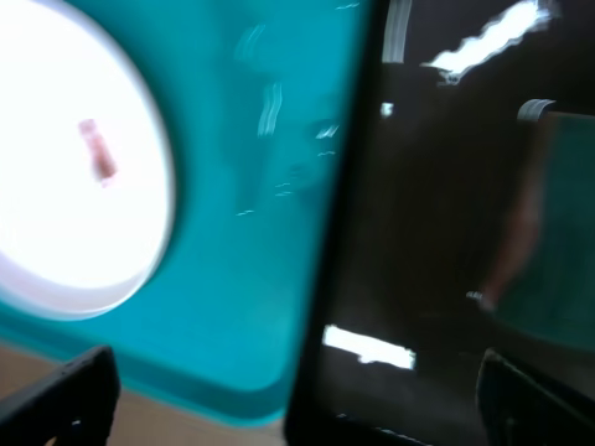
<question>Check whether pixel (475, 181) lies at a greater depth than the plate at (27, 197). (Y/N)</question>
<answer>N</answer>
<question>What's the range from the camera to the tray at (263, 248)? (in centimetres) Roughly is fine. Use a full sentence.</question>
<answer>Looking through the camera, the tray at (263, 248) is about 23 cm away.</answer>
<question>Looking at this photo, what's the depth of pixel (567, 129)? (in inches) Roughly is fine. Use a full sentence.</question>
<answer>The distance between the lens and pixel (567, 129) is 6 in.</answer>
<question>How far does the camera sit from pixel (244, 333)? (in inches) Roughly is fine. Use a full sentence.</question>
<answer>From where the picture was taken, pixel (244, 333) is about 10 in away.</answer>
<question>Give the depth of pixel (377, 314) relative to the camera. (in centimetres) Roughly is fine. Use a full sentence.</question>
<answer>Pixel (377, 314) appears at a camera distance of 22 cm.</answer>
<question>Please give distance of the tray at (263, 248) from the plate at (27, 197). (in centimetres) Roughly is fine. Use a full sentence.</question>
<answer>The distance separating the tray at (263, 248) and the plate at (27, 197) is roughly 16 cm.</answer>
